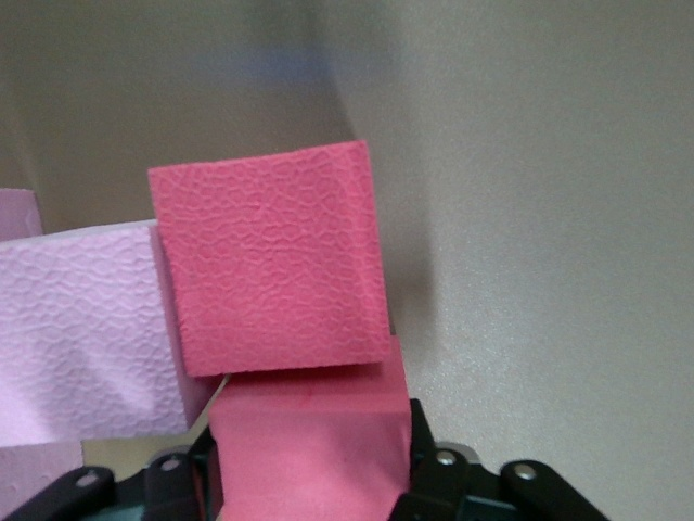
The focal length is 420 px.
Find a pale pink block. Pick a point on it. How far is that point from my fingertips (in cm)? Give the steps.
Where the fingertips would meet: pixel (321, 415), depth ≈ 16.4 cm
Pale pink block: pixel (315, 440), depth ≈ 12.2 cm
Ahead = object depth - fingertip depth = 12.2 - 16.4 = -4.2 cm
Right of the fingertips ≈ 0.1 cm
Down from the fingertips ≈ -0.8 cm
Straight-line distance = √(ahead² + right² + down²) = √((-4.2)² + 0.1² + (-0.8)²) = 4.3 cm
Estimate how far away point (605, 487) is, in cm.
18.5
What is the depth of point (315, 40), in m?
0.160
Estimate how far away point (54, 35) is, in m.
0.165
